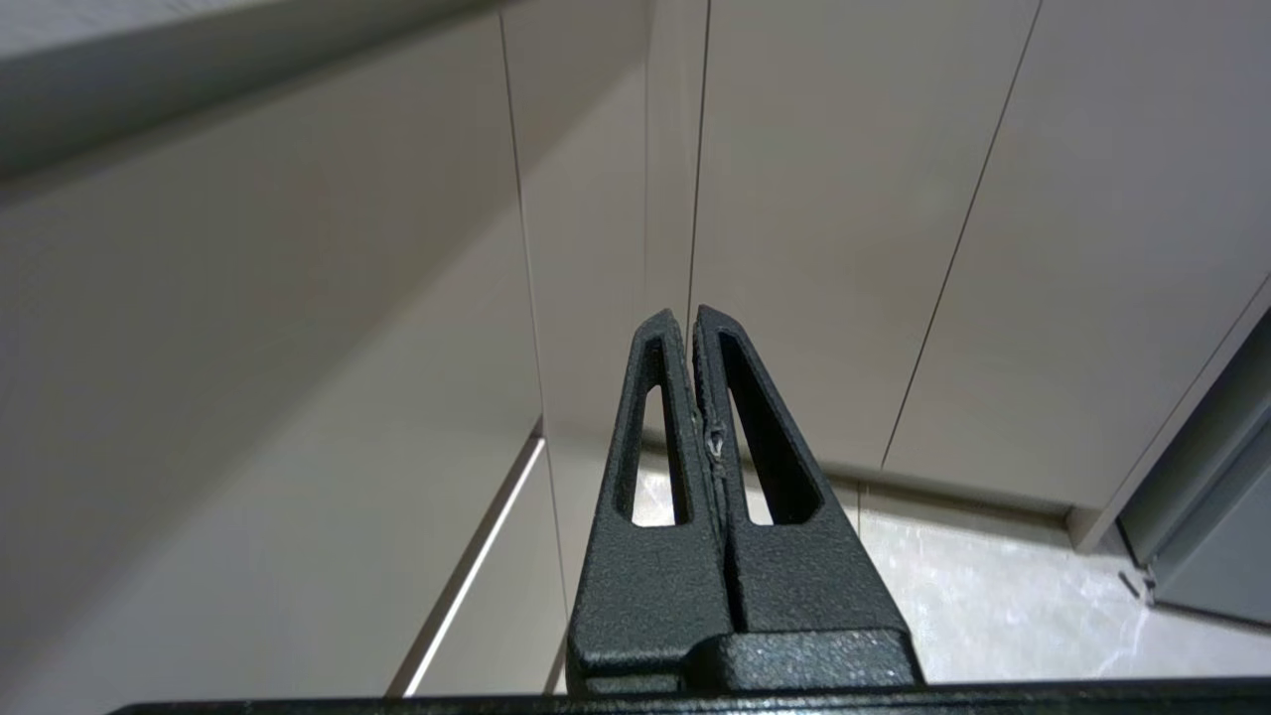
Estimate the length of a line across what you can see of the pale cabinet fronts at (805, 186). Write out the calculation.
Physical size ≈ 32.3 cm
Edge pixels: (699, 150), (958, 238)
Apparent size = √((958 - 699)² + (238 - 150)²) = 274 px
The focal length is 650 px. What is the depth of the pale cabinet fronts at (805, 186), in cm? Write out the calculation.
Distance from the camera = focal length · physical size / apparent size = 650 · 32.3 / 274 = 76.6 cm
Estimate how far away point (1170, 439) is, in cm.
85.2
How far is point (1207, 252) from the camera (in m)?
0.69
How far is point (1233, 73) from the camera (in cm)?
59.1
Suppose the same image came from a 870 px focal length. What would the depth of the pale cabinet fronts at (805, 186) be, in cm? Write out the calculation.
Distance from the camera = focal length · physical size / apparent size = 870 · 32.3 / 274 = 102.6 cm
